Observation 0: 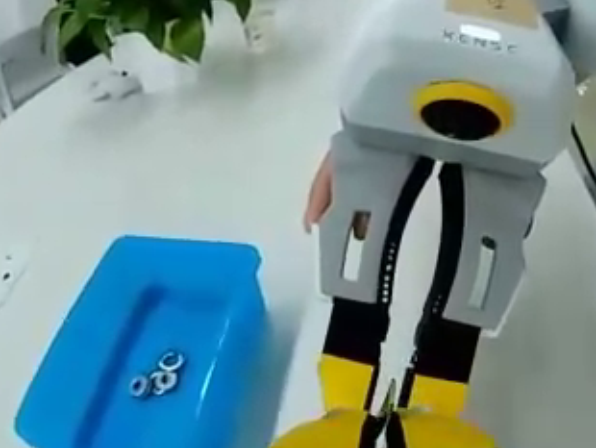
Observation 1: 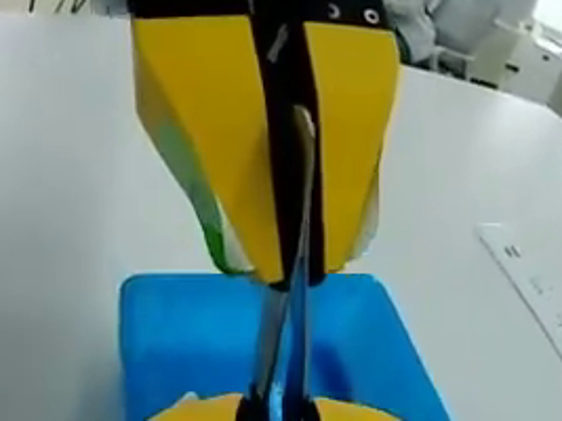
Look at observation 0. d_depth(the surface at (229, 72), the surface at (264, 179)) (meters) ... 0.306
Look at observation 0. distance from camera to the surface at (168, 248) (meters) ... 0.281
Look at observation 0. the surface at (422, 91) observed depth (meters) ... 0.099
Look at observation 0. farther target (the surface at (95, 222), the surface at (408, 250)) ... surface at (95, 222)
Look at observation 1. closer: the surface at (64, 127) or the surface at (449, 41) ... surface at (64, 127)
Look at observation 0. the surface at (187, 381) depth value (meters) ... 0.246
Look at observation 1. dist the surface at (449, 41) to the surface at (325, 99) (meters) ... 2.364
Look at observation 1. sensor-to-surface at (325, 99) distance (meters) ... 0.079
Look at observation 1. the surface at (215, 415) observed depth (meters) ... 0.093
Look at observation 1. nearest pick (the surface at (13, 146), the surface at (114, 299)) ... surface at (114, 299)
